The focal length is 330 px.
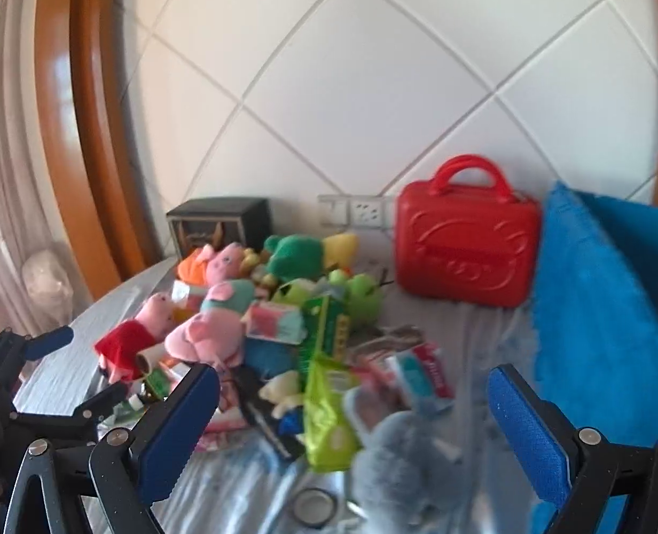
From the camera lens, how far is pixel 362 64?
0.623 m

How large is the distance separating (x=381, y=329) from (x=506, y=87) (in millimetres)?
566

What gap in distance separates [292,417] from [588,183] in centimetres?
79.0

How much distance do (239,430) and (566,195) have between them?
0.591 metres

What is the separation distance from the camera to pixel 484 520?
269 mm

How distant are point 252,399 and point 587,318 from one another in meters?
0.423

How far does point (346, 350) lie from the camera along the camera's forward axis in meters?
0.532

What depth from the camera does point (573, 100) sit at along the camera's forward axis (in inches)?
19.84

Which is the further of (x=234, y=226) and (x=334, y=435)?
(x=234, y=226)

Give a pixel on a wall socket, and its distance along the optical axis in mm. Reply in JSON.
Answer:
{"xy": [355, 210], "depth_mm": 796}

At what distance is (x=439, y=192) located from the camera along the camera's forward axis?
58.8 cm

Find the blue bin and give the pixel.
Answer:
(643,333)

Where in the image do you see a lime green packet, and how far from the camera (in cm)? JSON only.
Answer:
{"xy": [328, 419], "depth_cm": 37.2}

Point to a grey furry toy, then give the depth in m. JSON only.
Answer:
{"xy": [403, 477], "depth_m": 0.272}

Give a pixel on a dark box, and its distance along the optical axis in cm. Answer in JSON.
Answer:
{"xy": [221, 224], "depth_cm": 77.9}

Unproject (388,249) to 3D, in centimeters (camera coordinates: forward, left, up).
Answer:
(81.8, -14.9, 4.4)

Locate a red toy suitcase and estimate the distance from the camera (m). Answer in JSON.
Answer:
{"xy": [467, 248], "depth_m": 0.585}

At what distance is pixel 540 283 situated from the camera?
447mm

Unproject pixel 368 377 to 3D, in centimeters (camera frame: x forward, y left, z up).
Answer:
(46.1, -5.6, -16.1)

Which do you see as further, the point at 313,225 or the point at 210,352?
the point at 313,225

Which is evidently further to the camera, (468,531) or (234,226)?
(234,226)

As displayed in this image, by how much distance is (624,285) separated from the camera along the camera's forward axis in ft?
0.590

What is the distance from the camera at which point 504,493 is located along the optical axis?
0.296 meters
